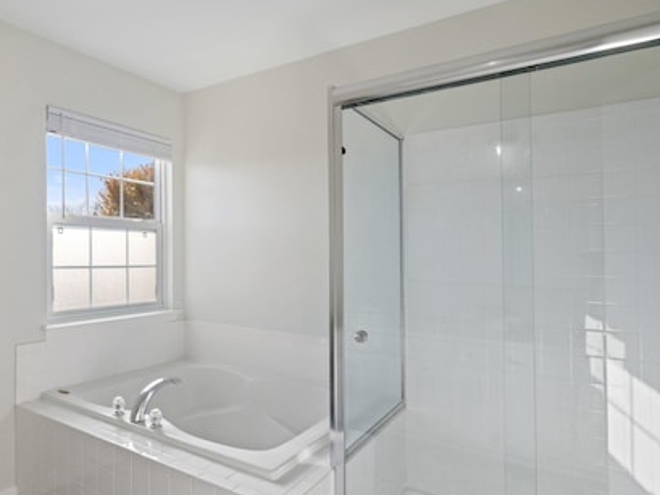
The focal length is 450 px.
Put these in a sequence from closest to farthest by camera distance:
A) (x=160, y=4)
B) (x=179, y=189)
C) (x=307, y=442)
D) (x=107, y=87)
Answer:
(x=307, y=442), (x=160, y=4), (x=107, y=87), (x=179, y=189)

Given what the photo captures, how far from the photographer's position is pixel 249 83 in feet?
9.29

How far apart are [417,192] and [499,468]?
4.27 feet

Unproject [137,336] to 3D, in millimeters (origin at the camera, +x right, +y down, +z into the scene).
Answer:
(-1220, 564, 2678)

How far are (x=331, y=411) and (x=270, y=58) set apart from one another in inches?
78.6

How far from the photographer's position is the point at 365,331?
192 cm

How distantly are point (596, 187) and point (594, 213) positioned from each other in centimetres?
10

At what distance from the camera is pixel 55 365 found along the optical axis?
86.9 inches

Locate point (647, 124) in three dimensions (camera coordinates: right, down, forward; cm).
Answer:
(118, -45, 186)

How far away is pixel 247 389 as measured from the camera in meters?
2.58

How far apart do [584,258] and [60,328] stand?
2.52 m

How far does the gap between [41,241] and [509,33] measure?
249 centimetres

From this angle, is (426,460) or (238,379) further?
(238,379)

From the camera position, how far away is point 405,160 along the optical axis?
90.8 inches

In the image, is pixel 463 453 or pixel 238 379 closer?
pixel 463 453

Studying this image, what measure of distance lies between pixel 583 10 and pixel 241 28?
1.52 m

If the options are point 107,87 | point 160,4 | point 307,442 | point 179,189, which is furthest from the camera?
point 179,189

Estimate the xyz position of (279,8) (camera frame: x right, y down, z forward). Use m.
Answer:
(-0.25, -1.11, 2.14)

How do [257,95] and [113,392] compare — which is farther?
[257,95]

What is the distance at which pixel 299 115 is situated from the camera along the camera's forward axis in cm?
265

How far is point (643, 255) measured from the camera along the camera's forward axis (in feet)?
6.10

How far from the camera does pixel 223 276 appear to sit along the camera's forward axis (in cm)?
291

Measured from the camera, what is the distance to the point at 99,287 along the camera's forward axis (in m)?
2.59
